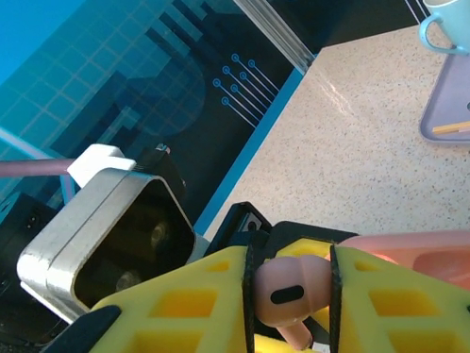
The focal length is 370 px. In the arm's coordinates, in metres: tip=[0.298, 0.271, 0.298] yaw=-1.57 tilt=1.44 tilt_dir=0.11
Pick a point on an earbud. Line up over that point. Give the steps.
Earbud: pixel (286, 290)
Spot straight below the gripper: (291, 267)
Gap right in the picture ~ 0.004 m
Gap up in the picture ~ -0.011 m
Picture right, in the arm's axes = (cos(yaw), sin(yaw)) = (cos(-1.57), sin(-1.57)) = (0.001, -1.000)
Picture up, in the arm's axes = (-sin(yaw), cos(yaw)) = (1.000, 0.001)
Move = gap right * picture right + gap up * picture up = 0.004 * (0.001, -1.000) + (-0.011) * (1.000, 0.001) = (-0.011, -0.004) m
Goal = tip + move = (0.298, 0.271) + (-0.011, -0.004) = (0.287, 0.267) m
Length of the move = sqrt((-0.011)**2 + (-0.004)**2) = 0.012 m
Lined up already (within 0.02 m)? 0.012 < 0.02, so yes
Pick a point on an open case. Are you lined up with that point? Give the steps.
Open case: pixel (455, 264)
Spot straight below the gripper: (291, 267)
Gap right in the picture ~ 0.031 m
Gap up in the picture ~ 0.004 m
Picture right, in the arm's axes = (cos(yaw), sin(yaw)) = (cos(-1.57), sin(-1.57)) = (0.001, -1.000)
Picture up, in the arm's axes = (-sin(yaw), cos(yaw)) = (1.000, 0.001)
Move = gap right * picture right + gap up * picture up = 0.031 * (0.001, -1.000) + 0.004 * (1.000, 0.001) = (0.004, -0.031) m
Goal = tip + move = (0.298, 0.271) + (0.004, -0.031) = (0.302, 0.240) m
Length of the move = sqrt(0.004**2 + (-0.031)**2) = 0.031 m
Lined up (within 0.02 m)? 0.031 >= 0.02, so no
